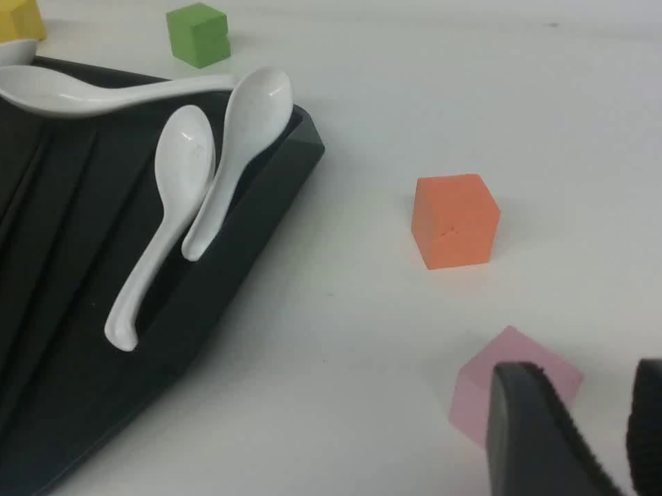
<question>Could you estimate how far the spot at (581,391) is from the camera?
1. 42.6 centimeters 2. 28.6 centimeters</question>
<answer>2. 28.6 centimeters</answer>
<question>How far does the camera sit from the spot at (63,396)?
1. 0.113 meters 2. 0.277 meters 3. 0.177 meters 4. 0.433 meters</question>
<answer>2. 0.277 meters</answer>
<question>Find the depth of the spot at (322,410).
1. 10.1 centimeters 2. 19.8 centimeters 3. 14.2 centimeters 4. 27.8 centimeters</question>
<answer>4. 27.8 centimeters</answer>
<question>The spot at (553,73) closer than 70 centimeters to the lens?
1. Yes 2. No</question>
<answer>1. Yes</answer>
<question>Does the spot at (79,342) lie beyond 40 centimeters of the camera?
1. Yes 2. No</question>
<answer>2. No</answer>
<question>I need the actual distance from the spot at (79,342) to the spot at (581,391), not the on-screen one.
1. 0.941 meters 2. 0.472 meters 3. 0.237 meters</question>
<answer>3. 0.237 meters</answer>
